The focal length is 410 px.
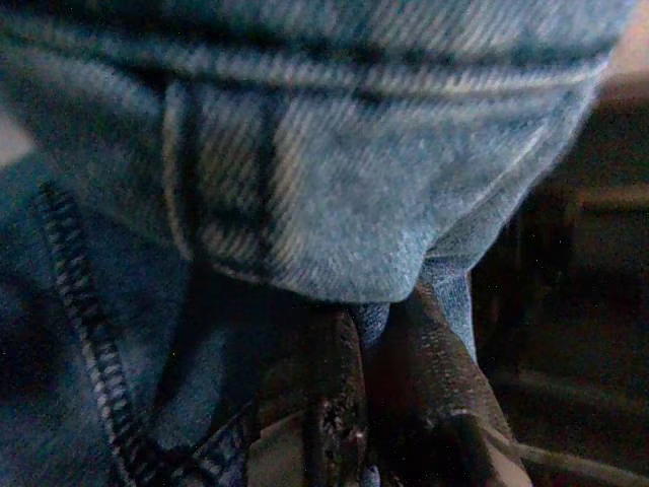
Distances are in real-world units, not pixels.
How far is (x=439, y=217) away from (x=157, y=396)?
0.262 ft

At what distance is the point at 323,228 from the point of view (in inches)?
2.18

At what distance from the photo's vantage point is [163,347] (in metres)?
0.101

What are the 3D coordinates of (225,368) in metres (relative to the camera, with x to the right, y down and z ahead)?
(-0.024, 0.032, 0.100)

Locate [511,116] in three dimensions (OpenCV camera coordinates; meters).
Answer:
(0.025, -0.016, 0.055)

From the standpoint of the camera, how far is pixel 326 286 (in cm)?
6.1

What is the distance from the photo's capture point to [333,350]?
6.0 cm

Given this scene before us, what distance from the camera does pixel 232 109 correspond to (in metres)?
0.053

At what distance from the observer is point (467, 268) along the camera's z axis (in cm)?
8.6

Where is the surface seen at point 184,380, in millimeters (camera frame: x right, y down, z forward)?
(-34, 35, 100)

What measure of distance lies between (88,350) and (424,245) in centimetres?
8.4

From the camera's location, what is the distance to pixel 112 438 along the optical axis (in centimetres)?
9.4

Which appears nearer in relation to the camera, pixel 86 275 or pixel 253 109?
pixel 253 109

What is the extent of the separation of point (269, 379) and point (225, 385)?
0.139ft

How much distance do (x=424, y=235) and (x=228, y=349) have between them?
0.060m

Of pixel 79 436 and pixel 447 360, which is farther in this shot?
pixel 79 436

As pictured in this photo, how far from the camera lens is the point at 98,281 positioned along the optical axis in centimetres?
10.0

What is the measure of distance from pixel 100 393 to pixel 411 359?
3.02 inches

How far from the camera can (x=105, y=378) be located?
0.098m

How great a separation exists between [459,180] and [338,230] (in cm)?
1.9

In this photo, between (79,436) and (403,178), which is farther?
(79,436)
